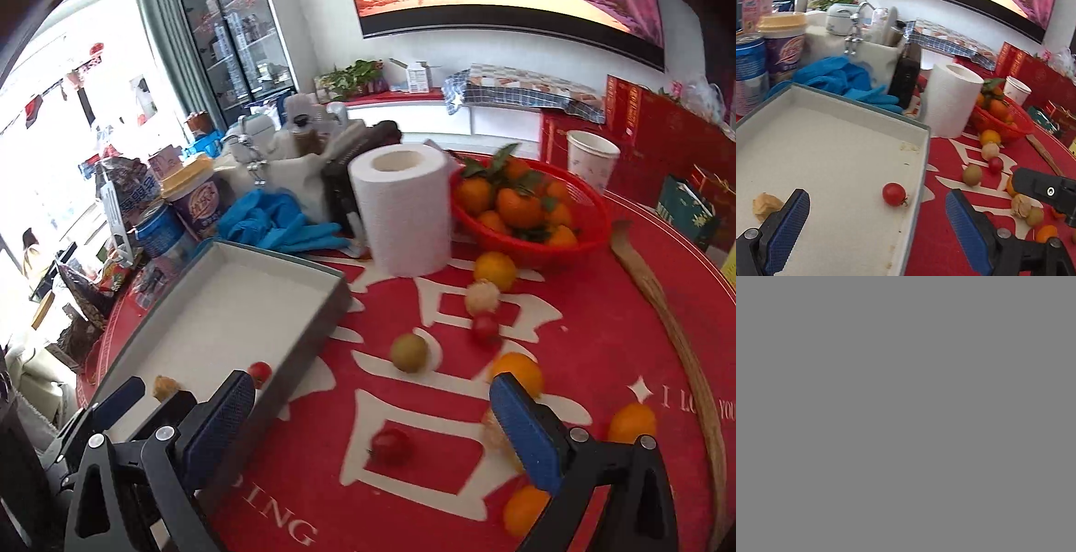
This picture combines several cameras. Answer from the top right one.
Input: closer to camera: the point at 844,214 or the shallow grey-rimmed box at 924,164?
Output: The nearer one is the point at 844,214.
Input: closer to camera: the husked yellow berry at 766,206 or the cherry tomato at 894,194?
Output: The nearer one is the husked yellow berry.
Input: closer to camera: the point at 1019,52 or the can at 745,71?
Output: The nearer one is the can at 745,71.
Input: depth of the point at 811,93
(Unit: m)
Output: It's roughly 0.256 metres from the lens.
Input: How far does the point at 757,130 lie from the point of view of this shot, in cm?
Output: It's roughly 20.2 centimetres from the lens.
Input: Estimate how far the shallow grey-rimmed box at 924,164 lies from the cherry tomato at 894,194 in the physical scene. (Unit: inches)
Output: It's about 1.7 inches.
